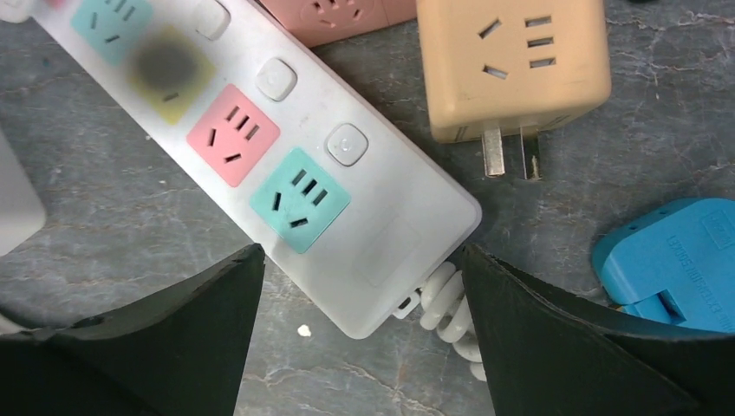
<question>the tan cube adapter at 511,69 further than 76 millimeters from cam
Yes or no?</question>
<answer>Yes</answer>
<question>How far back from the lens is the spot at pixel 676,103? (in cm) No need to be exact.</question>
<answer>That's 16 centimeters.</answer>
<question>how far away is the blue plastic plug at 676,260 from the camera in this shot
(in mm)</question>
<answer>Approximately 145 millimeters.</answer>
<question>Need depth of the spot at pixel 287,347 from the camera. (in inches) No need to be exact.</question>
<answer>Roughly 8 inches.</answer>
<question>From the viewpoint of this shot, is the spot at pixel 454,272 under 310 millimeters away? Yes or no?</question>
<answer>Yes</answer>
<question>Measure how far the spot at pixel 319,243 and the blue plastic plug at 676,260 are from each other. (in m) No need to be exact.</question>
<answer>About 0.14 meters apart.</answer>
